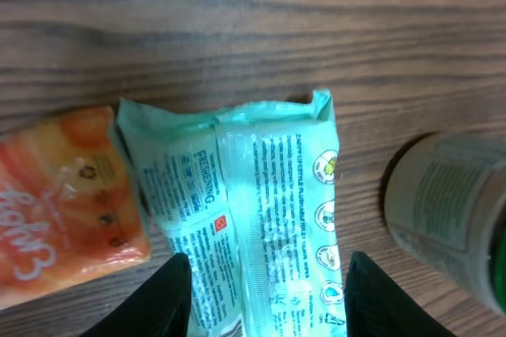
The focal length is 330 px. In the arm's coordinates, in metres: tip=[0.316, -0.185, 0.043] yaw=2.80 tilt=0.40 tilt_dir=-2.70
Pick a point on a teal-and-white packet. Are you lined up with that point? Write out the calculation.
Teal-and-white packet: at (234, 164)
Spot straight below the gripper: (235, 226)
Offset right in the picture: about 0.000 m
Offset up in the picture: about 0.024 m
Picture right, in the arm's axes = (cos(yaw), sin(yaw)) = (cos(2.80), sin(2.80)) = (-0.942, 0.335)
Picture up, in the arm's axes = (-sin(yaw), cos(yaw)) = (-0.335, -0.942)
Move = offset right * picture right + offset up * picture up = 0.000 * (-0.942, 0.335) + 0.024 * (-0.335, -0.942) = (-0.008, -0.023) m
Target = tip + move = (0.316, -0.185) + (-0.008, -0.023) = (0.308, -0.208) m
Distance to move = sqrt((-0.008)^2 + (-0.023)^2) = 0.024 m
Lined up (within 0.02 m)? 0.024 >= 0.02, so no
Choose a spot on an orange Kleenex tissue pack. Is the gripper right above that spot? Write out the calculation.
Orange Kleenex tissue pack: at (42, 229)
Spot straight below the gripper: (235, 226)
Offset right in the picture: about -0.065 m
Offset up in the picture: about 0.006 m
Picture right, in the arm's axes = (cos(yaw), sin(yaw)) = (cos(2.80), sin(2.80)) = (-0.942, 0.335)
Picture up, in the arm's axes = (-sin(yaw), cos(yaw)) = (-0.335, -0.942)
Move = offset right * picture right + offset up * picture up = -0.065 * (-0.942, 0.335) + 0.006 * (-0.335, -0.942) = (0.059, -0.027) m
Target = tip + move = (0.316, -0.185) + (0.059, -0.027) = (0.375, -0.212) m
Distance to move = sqrt(0.059^2 + (-0.027)^2) = 0.065 m
Lined up (within 0.02 m)? 0.065 >= 0.02, so no
